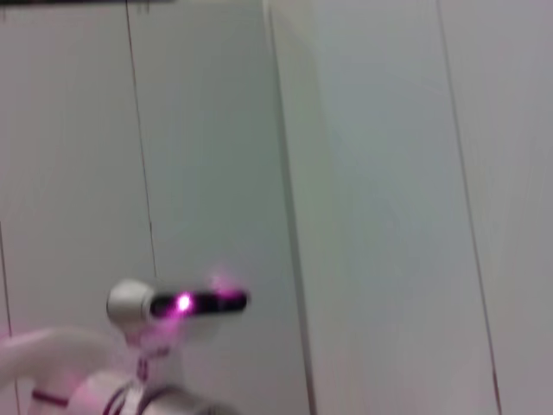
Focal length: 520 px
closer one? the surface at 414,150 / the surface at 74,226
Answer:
surface at 414,150
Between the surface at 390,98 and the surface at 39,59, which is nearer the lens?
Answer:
surface at 390,98
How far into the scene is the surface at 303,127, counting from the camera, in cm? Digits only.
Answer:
103.9
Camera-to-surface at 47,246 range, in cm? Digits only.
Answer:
111.7
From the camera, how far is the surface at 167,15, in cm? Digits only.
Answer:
116.2
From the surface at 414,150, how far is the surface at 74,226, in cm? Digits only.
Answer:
77.3
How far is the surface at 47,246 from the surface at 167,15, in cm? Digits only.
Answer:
56.4
